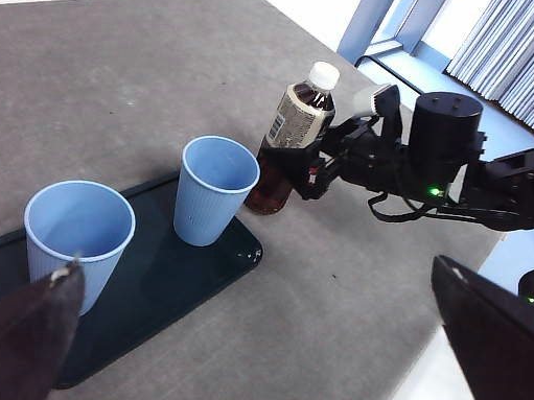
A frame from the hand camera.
**Question:** How far must I push the gripper forward so the fingertips line up with the tray @ (164, 277)?
**Answer:** Estimated 31.7 cm.

**Question:** How far must I push the gripper forward so the fingertips line up with the blue cup @ (83, 219)?
**Answer:** Estimated 27.5 cm.

**Question:** How far must I push the gripper forward so the fingertips line up with the bottle @ (306, 110)?
**Answer:** Estimated 40.7 cm.

**Question:** How far should the hand move laterally to line up with the blue cup @ (83, 219)?
**Answer:** Best guess: 15.9 cm left.

